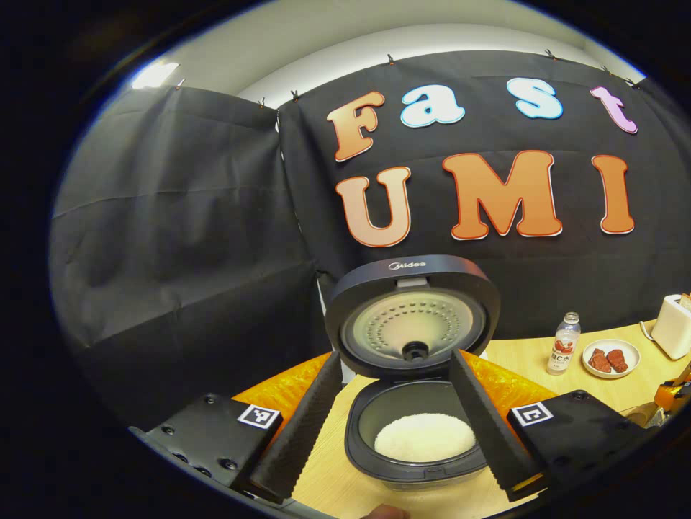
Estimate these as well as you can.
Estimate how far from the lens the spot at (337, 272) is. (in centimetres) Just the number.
111.7

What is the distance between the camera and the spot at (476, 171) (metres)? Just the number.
0.591

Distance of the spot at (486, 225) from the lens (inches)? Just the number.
24.3

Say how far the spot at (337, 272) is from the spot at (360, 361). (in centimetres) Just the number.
78.3

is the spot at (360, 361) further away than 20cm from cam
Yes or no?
yes

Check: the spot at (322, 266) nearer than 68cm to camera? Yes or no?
no

